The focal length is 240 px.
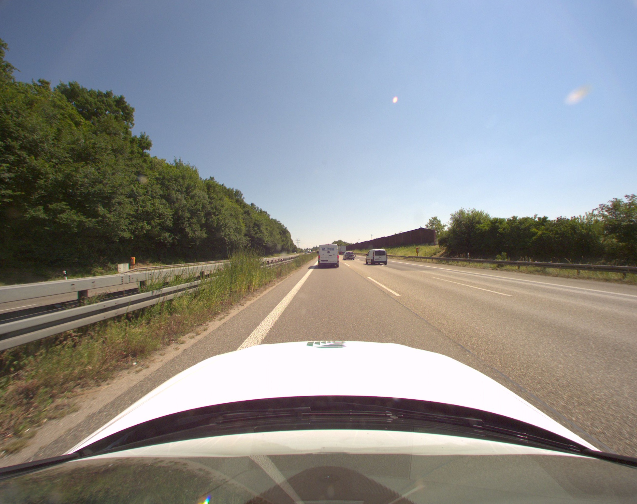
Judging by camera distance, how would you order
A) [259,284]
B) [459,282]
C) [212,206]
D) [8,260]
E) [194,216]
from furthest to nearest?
[212,206] → [194,216] → [8,260] → [459,282] → [259,284]

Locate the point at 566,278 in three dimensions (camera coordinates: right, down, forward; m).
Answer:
(12.84, 1.46, 12.58)

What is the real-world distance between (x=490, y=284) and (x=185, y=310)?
11.9m

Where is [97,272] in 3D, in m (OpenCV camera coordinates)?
(-25.02, 2.39, 26.46)

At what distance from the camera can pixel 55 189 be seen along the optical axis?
65.9 ft

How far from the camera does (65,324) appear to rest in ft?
11.6

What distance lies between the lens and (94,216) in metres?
25.3

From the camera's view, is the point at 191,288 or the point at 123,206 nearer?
the point at 191,288

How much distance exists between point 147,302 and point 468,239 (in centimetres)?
3197

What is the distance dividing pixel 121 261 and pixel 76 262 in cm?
561

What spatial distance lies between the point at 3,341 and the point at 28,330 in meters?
0.30

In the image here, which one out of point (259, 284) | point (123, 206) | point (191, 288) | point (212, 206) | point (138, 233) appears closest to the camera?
point (191, 288)

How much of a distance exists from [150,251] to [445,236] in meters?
43.6

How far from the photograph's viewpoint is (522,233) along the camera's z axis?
20.8 metres

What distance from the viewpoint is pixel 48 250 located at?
2227 centimetres

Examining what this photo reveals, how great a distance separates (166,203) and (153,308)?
36963 millimetres

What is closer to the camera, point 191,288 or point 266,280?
point 191,288

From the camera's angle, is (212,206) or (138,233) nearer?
(138,233)

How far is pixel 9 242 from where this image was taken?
20.4 m

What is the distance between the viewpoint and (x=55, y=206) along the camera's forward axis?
1998cm

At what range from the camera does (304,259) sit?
112ft

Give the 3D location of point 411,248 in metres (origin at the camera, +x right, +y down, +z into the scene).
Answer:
(19.23, -0.45, 52.07)

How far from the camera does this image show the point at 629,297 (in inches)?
296
